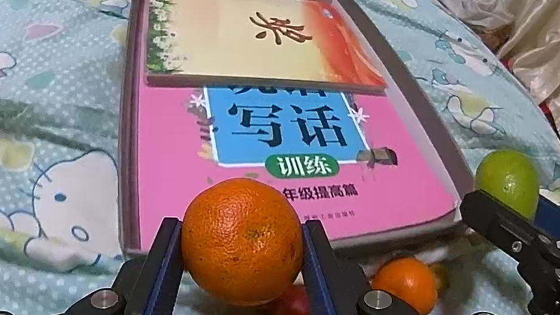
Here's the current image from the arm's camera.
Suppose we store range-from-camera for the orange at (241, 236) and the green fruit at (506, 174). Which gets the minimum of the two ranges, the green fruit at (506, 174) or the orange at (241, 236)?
the orange
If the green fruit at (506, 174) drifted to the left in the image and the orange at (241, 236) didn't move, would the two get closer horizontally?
yes
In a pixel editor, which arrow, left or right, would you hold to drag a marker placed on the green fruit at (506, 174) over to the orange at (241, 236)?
left
